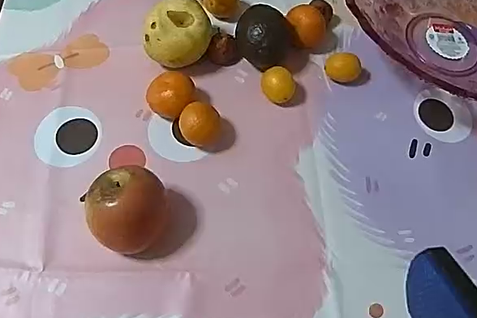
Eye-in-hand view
Is the dark avocado at column 260, row 31 skinnier than 11 cm? Answer yes or no.

Yes.

in the photo, does the dark avocado at column 260, row 31 have to go down or up to get to the red apple at column 125, row 203?

Down.

Hey, can you tell me if the red apple at column 125, row 203 is narrower than 9 cm? Answer yes or no.

Yes.

